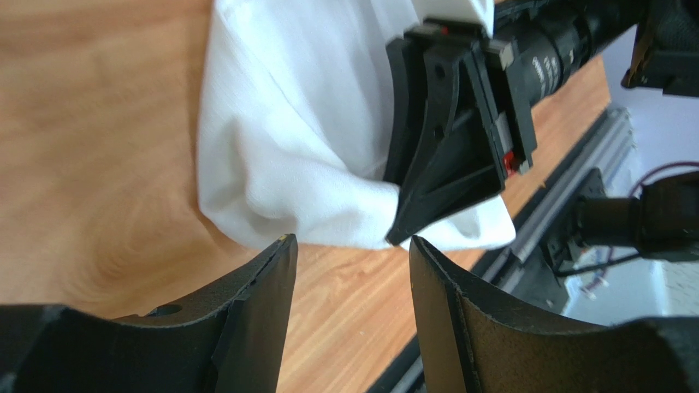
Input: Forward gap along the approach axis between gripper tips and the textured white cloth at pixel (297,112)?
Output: 4.0 inches
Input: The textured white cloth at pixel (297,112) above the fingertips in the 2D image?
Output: Yes
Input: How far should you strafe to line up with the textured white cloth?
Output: Left 1.4 inches
